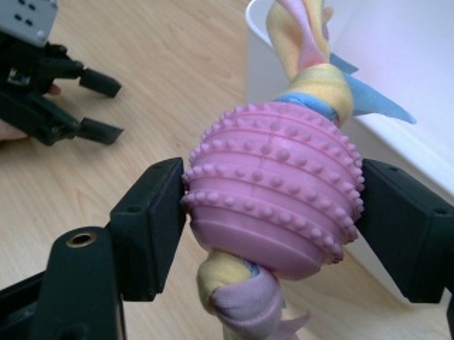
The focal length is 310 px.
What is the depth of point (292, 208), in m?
0.076
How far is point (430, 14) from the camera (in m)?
0.280
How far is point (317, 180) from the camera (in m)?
0.079
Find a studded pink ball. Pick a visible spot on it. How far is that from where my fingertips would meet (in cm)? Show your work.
Where the fingertips would meet: at (270, 187), depth: about 11.2 cm
Studded pink ball: at (274, 180), depth: about 7.5 cm
Ahead = object depth - fingertip depth = 7.5 - 11.2 = -3.7 cm
Right of the fingertips: about -0.2 cm
Down from the fingertips: about -0.4 cm
Straight-line distance = sqrt(ahead^2 + right^2 + down^2) = sqrt((-3.7)^2 + (-0.2)^2 + (-0.4)^2) = 3.7 cm
